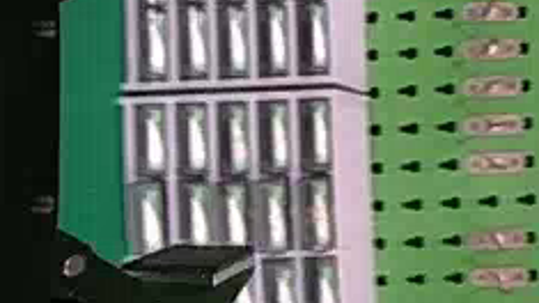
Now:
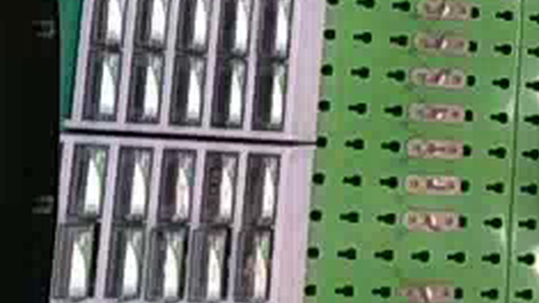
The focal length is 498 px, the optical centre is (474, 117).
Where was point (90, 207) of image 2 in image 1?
[155, 166]
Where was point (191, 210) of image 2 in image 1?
[249, 161]
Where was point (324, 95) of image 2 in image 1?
[371, 44]
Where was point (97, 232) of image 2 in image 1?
[164, 190]
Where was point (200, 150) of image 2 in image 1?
[251, 101]
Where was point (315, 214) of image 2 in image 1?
[375, 167]
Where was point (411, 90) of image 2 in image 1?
[460, 29]
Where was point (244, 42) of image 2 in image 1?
out of view
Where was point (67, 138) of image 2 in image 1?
[125, 101]
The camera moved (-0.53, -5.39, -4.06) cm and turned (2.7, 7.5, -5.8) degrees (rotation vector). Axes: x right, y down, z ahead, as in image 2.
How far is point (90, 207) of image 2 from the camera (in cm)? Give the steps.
Match in image 1: (155, 166)
Lens distortion: too large to triangulate
Estimated depth ≈ 48.7 cm
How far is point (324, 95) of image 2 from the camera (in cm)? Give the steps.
Match in image 1: (371, 44)
Lens distortion: small
Corrected for the turn = (371, 44) rotated by (-2.7, -7.5, 5.8) degrees = (309, 52)
Shift in y = 52 - 95 = -43 px
Pixels from centre = 52 - 117 = -65 px
Depth = (focal length × move down - pixels from centre × move ahead) / shift = (498 × (-5.39) - (-65) × (-4.06)) / (-43) = (-2684.22 - 263.9) / (-43) = -2948.12 / (-43) = 68.6 cm
